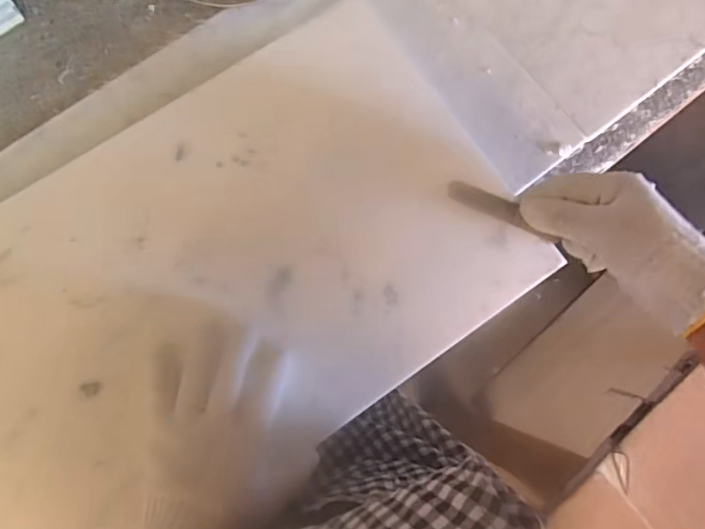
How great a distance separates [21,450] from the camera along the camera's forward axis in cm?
41.4

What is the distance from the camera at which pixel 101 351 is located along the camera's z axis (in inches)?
16.59

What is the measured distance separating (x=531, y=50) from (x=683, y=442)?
1.352 ft

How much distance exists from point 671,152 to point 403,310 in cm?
133.1

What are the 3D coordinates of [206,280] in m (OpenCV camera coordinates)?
(-0.115, 0.011, 0.424)

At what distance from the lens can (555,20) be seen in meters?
0.470

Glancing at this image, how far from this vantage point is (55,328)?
0.423m

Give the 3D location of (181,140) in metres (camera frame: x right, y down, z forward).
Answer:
(-0.147, -0.107, 0.446)

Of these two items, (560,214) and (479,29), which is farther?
(479,29)

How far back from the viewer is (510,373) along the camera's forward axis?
37.60 inches

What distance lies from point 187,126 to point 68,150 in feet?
0.339

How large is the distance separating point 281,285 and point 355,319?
0.212 ft

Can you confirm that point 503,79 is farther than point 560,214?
Yes

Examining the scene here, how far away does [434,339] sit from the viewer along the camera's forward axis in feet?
1.390

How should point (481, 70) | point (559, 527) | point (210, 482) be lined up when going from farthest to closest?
point (559, 527)
point (481, 70)
point (210, 482)

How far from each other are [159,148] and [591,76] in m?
0.389

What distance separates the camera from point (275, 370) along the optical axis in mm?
407

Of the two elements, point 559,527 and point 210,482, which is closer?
point 210,482

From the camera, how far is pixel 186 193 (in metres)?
0.439

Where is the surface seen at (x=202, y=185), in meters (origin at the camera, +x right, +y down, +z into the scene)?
(-0.126, -0.068, 0.440)

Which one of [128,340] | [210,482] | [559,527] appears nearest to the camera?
[210,482]

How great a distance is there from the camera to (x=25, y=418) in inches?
16.36

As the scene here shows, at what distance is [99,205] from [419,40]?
31.5 centimetres
